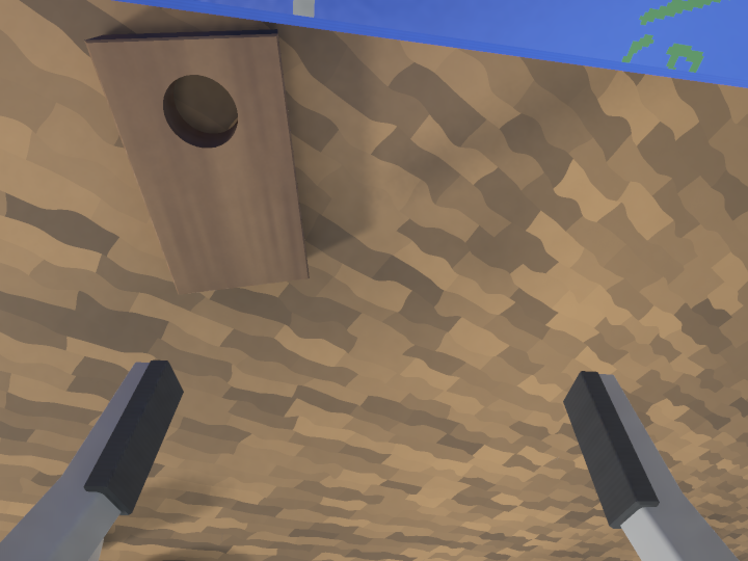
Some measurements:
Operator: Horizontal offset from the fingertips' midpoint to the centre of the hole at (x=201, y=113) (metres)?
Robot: 0.07
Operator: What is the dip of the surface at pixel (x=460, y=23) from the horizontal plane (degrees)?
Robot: 0
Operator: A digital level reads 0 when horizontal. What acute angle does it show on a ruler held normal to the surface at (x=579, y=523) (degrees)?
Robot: 90
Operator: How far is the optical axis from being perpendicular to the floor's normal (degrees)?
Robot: 53
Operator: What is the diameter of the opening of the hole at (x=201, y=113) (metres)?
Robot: 0.02
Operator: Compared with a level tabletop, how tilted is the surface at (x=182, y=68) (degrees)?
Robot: 0
